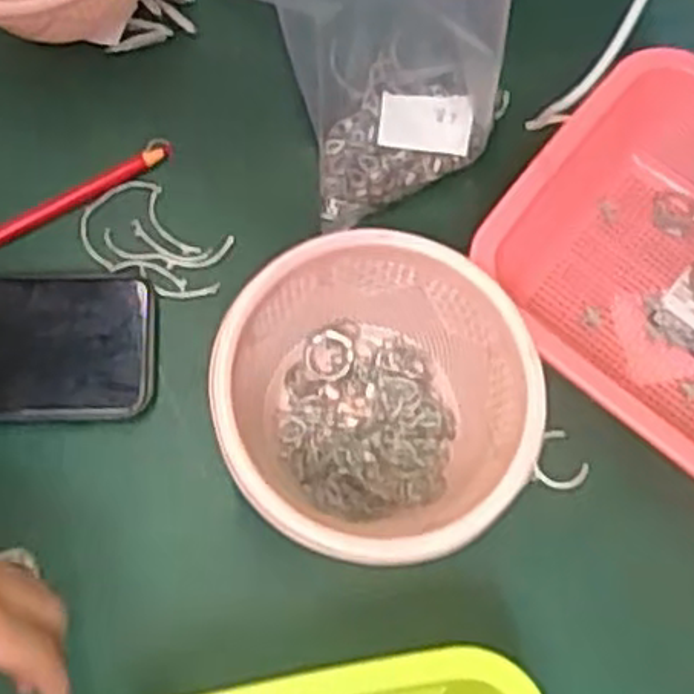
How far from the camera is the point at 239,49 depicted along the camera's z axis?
585mm

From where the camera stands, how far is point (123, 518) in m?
0.52

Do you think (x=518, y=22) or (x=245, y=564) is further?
(x=518, y=22)

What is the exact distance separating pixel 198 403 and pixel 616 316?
236 millimetres

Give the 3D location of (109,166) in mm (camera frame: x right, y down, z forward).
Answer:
(-139, -106, 566)

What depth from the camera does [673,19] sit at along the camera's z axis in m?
0.62

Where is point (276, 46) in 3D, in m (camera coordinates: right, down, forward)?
(-0.042, -0.180, 0.578)

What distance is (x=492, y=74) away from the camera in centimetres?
52.8

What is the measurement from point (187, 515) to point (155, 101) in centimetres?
24.5

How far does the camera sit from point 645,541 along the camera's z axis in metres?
0.54

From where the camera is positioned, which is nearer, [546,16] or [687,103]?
[687,103]

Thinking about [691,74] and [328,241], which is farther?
[691,74]

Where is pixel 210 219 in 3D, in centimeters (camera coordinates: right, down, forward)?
(-7.8, -7.3, 55.8)

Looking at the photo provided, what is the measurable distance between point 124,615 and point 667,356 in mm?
318

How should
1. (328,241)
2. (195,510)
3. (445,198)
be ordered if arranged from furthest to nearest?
(445,198)
(195,510)
(328,241)

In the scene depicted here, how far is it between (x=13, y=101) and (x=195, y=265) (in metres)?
0.16

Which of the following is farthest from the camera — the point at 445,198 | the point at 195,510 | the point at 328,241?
the point at 445,198

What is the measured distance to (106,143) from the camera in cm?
57.2

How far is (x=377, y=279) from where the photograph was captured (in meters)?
0.51

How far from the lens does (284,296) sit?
0.49m

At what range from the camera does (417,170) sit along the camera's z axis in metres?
0.56

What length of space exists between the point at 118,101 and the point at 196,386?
0.605 ft

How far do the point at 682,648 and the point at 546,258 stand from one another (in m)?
0.21
